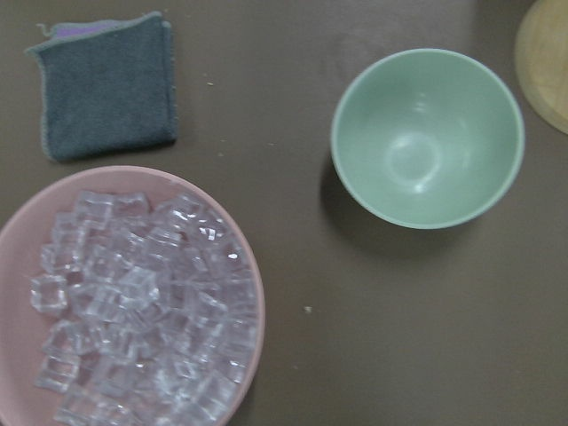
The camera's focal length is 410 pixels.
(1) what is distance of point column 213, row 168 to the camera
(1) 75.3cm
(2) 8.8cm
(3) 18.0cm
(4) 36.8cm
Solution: (4)
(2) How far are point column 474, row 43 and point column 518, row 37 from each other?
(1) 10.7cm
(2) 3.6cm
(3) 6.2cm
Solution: (2)
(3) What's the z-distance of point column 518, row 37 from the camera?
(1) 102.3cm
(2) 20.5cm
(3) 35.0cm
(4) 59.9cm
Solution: (3)
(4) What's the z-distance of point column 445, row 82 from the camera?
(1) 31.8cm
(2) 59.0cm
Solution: (1)
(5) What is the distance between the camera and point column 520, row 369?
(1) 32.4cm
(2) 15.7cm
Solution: (1)
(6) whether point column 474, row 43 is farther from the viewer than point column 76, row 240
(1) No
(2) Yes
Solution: (2)
